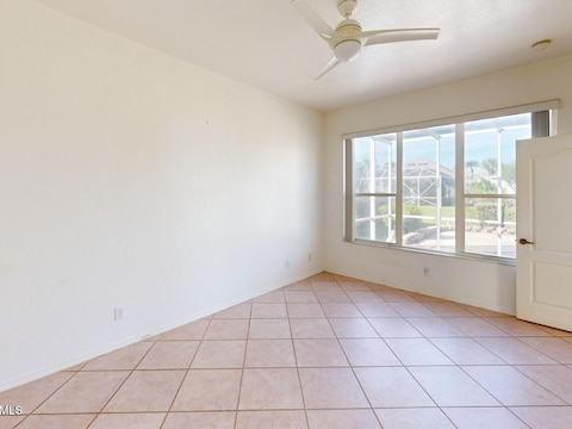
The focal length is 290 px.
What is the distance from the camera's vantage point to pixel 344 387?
2.07 meters

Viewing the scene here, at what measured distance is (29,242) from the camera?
6.65 feet

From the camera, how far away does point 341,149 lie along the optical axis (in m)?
4.87

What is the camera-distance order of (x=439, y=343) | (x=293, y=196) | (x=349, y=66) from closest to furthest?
1. (x=439, y=343)
2. (x=349, y=66)
3. (x=293, y=196)

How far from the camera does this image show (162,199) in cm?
284

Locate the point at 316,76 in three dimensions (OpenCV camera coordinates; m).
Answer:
(0.25, -1.17, 2.48)

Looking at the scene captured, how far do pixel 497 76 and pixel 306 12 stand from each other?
2906mm

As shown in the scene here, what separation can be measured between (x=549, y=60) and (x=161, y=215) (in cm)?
431

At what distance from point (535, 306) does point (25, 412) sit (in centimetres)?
446

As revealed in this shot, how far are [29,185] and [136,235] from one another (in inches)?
34.8

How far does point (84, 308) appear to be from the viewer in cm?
231

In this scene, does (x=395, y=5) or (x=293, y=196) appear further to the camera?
(x=293, y=196)

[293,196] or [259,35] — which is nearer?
[259,35]

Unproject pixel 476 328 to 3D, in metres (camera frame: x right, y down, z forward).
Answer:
(1.91, 1.15, 3.06)

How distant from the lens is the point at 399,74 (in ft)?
11.4

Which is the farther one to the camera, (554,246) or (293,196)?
(293,196)

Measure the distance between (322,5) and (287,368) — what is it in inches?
109

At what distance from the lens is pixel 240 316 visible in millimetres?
3260

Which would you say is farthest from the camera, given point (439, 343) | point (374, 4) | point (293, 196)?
point (293, 196)

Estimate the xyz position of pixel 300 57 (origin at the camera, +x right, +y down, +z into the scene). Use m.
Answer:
(0.14, -1.60, 2.98)

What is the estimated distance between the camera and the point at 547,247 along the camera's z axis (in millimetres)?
3103

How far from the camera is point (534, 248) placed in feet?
10.4

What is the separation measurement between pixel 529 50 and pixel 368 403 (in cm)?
353
